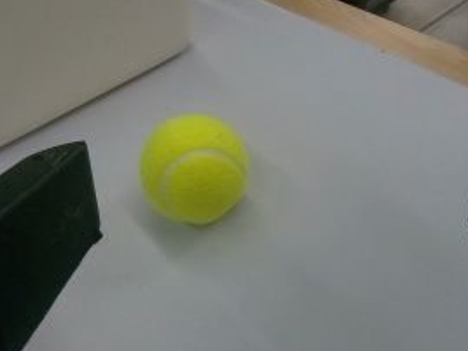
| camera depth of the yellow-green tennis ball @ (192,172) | 20.6 centimeters |
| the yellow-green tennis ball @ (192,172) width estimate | 6.3 centimeters |
